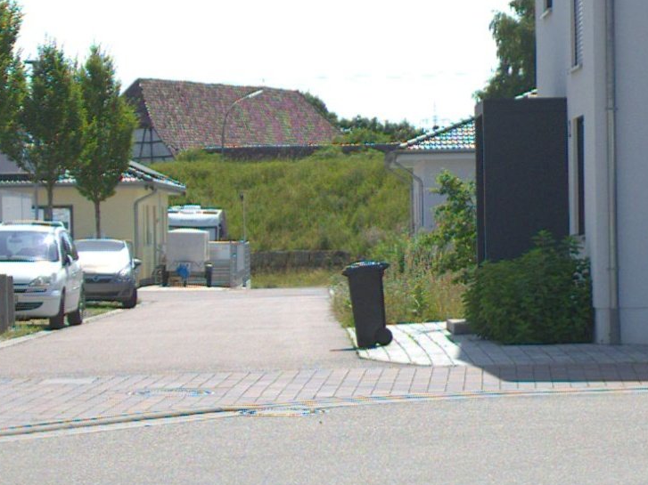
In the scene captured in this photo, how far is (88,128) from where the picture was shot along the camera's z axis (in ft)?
205

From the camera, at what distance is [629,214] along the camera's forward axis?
1294 inches

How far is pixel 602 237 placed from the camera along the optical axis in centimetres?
3374

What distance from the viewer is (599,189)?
35.9m

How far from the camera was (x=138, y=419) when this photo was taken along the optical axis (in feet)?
78.3

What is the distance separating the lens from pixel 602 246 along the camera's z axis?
33.7 metres

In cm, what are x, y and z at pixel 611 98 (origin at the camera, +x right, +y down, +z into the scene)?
(322, -160, 3416)

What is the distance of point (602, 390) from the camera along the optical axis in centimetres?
2694

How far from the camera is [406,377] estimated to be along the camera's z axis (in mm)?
28279

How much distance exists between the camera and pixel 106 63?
76705 millimetres

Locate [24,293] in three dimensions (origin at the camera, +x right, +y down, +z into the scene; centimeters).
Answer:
(-489, 83, 4984)
